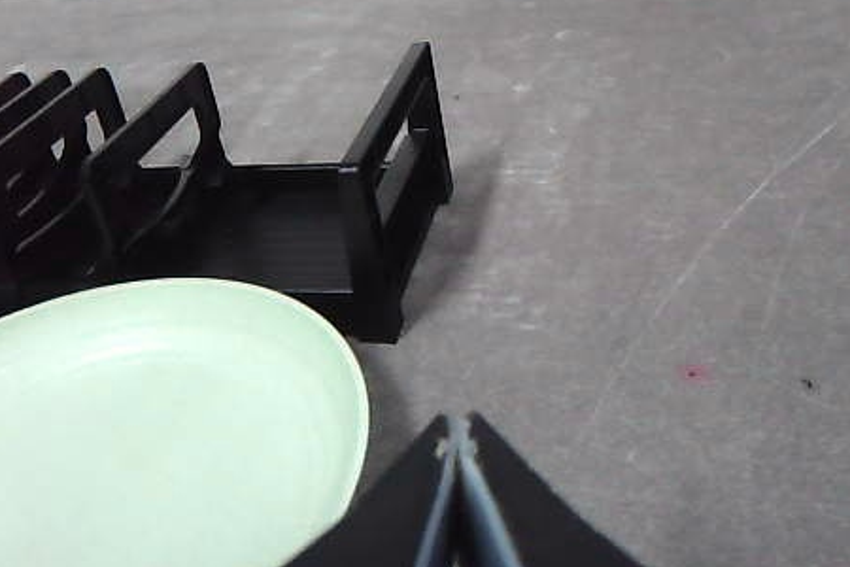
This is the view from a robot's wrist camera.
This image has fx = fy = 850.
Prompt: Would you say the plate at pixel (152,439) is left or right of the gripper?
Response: Left.

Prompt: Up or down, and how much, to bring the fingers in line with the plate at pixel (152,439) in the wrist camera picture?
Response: 3.8 inches down.

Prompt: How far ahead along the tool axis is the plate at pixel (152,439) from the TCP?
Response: Roughly 6.0 inches.

